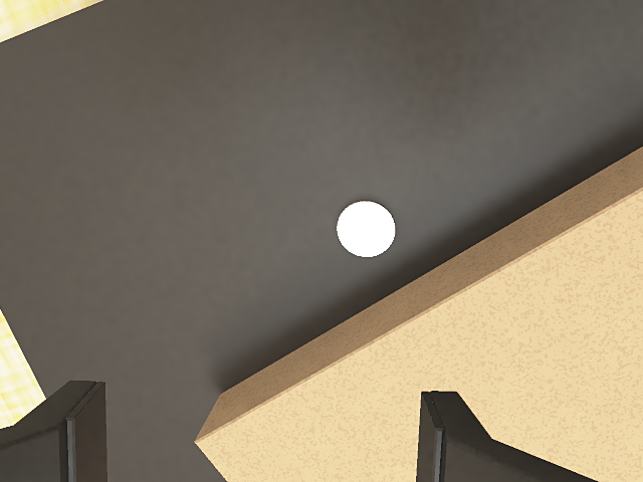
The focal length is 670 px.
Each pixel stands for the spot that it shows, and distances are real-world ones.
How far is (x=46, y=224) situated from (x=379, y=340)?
0.488 ft

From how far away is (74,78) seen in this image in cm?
26.0

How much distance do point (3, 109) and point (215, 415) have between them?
14.9 centimetres

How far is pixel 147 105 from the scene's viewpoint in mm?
259

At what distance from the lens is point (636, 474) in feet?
0.778

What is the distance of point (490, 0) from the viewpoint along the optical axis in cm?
22.9

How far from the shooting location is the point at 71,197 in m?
0.277

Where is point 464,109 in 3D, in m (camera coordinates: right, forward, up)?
(0.051, 0.241, 0.047)

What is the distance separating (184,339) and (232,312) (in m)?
0.026

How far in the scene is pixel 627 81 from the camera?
230 mm

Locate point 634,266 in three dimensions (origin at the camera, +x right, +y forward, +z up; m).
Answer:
(0.099, 0.214, -0.008)

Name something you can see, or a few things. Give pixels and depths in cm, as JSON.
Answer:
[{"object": "coin", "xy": [366, 228], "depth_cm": 25.9}, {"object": "box", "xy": [537, 346], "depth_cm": 22.8}]

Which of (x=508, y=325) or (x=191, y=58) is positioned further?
(x=191, y=58)

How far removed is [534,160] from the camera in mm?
243

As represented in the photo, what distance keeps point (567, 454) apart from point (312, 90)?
159 millimetres

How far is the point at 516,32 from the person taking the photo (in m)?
0.231
